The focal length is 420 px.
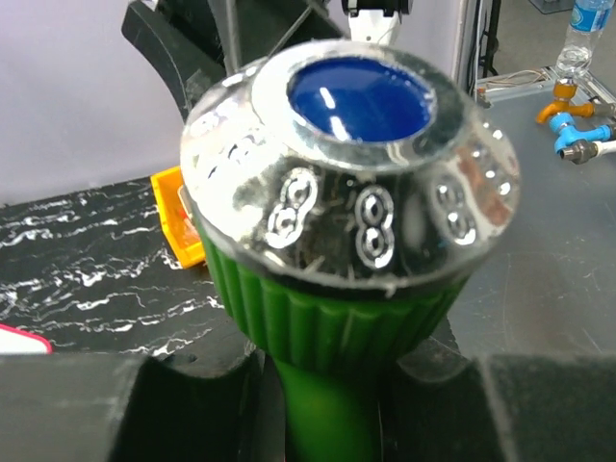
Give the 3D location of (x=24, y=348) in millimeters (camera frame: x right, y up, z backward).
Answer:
(-384, -160, -577)

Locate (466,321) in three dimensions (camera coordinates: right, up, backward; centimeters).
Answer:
(21.5, -12.3, -55.0)

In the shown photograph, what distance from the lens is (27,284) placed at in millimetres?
730

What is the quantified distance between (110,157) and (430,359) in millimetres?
916

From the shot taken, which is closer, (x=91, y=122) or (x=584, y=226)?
(x=584, y=226)

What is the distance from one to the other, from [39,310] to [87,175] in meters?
0.323

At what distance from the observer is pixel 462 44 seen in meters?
0.742

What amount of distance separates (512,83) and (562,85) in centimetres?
14.9

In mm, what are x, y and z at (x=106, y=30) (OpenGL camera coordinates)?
(-324, 323, -684)

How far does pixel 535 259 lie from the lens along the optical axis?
23.32 inches

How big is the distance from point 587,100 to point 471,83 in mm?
222

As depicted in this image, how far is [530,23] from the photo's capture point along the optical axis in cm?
242.6

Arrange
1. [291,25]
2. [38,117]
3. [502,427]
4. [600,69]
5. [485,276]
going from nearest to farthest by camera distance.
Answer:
[502,427] < [291,25] < [485,276] < [38,117] < [600,69]

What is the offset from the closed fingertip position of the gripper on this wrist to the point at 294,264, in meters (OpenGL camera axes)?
(-0.007, 0.015, 0.095)

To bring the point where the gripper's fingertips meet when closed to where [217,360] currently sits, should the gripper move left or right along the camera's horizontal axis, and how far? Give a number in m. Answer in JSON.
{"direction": "left", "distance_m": 0.022}

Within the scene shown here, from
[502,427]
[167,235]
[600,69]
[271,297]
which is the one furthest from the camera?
[600,69]

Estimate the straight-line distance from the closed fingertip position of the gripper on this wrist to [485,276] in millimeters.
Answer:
510

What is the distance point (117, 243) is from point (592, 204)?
0.805m

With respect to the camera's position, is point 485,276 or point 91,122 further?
point 91,122

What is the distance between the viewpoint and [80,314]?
670 millimetres

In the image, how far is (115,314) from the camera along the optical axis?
65.8cm

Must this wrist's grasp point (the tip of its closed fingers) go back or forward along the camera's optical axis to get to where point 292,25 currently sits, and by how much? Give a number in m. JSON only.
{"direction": "forward", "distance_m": 0.053}

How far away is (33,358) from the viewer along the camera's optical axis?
35 mm

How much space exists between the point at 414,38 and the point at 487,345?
1.804 ft

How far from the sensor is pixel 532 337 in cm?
52.2

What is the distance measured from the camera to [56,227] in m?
0.812

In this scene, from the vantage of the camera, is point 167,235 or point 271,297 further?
point 167,235
